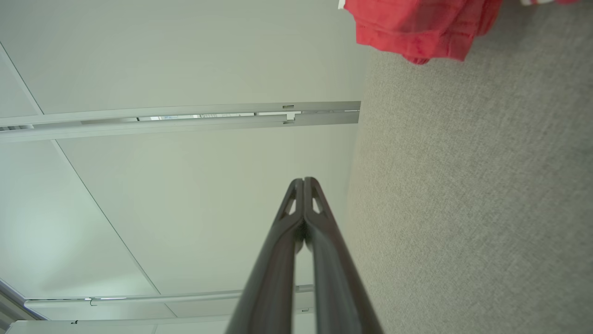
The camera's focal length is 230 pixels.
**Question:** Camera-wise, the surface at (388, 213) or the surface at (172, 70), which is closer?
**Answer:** It looks like the surface at (388, 213) is nearer.

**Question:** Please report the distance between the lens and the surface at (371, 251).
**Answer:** I'd say 33.1cm.

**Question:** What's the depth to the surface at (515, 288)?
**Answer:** Close to 12.4cm.

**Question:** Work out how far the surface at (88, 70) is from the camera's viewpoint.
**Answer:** Looks like 57.4cm.

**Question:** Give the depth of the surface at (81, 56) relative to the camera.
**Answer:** 55.4cm, roughly.

